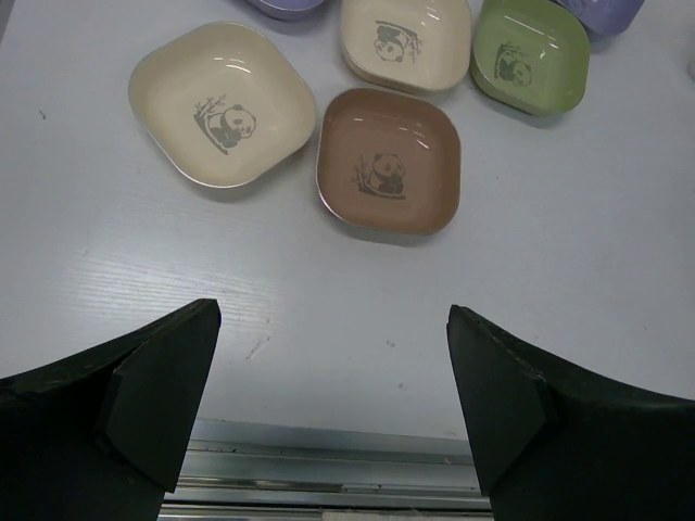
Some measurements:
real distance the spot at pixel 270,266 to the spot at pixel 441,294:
17 centimeters
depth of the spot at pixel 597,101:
53 centimeters
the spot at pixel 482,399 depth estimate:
11 centimeters
